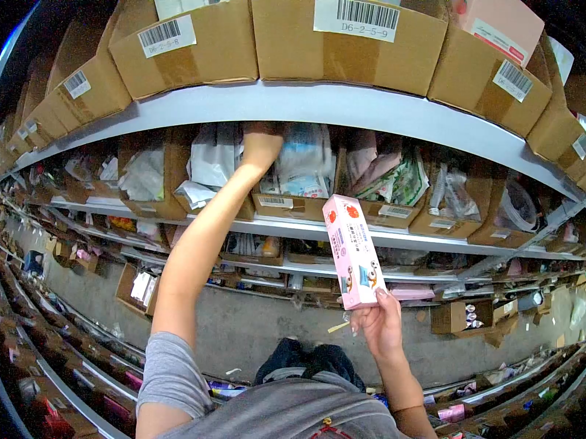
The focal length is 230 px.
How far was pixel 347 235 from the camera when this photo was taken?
29.7 centimetres

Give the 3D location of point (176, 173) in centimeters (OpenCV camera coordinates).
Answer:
(-22.2, -8.9, 38.3)

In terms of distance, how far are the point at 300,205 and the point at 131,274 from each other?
1549 millimetres

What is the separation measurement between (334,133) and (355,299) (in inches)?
9.87

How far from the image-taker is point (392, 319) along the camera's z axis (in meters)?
0.238

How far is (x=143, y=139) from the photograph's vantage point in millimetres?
403

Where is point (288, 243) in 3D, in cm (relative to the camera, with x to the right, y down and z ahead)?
(-1.4, 6.9, 66.1)

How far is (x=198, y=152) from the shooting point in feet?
1.252

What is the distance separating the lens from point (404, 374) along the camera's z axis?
0.807 feet

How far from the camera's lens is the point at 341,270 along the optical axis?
0.950ft

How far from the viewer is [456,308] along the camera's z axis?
41.04 inches

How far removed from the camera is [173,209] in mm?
399

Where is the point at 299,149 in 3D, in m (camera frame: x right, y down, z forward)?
(0.010, -0.114, 0.356)

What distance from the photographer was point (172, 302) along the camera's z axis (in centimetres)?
23.5
